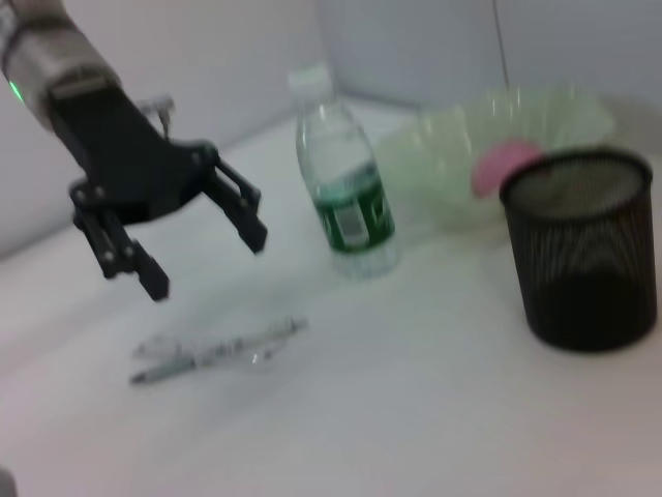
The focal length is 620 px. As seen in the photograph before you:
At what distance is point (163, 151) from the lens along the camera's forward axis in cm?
40.2

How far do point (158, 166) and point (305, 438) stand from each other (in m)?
0.20

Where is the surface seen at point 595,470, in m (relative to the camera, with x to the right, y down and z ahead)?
(0.131, 0.112, 0.322)

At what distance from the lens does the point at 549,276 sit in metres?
0.37

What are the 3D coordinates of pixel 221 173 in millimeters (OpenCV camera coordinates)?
(-80, -53, 434)

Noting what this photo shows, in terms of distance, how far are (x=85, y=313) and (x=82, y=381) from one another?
11.9cm

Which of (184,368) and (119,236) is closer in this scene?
(119,236)

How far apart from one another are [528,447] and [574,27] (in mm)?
401

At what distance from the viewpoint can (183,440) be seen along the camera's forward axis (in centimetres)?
43.2

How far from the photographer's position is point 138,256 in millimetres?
362

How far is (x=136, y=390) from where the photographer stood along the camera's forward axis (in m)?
0.50

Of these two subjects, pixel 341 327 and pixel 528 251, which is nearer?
pixel 528 251

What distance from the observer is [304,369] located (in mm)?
457

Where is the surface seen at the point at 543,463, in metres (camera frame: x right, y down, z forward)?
(0.109, 0.113, 0.334)

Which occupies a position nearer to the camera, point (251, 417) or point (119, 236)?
point (119, 236)

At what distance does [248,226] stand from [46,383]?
0.26 metres

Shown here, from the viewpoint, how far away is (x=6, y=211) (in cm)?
81.4

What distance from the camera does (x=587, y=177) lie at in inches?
15.49

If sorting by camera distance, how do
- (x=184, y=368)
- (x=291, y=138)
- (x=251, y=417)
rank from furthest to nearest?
(x=291, y=138)
(x=184, y=368)
(x=251, y=417)

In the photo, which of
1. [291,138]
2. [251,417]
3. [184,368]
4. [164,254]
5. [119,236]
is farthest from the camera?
[291,138]

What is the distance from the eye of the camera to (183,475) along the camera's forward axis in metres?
0.41

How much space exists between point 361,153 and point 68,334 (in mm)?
339

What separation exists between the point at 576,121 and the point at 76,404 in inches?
19.56
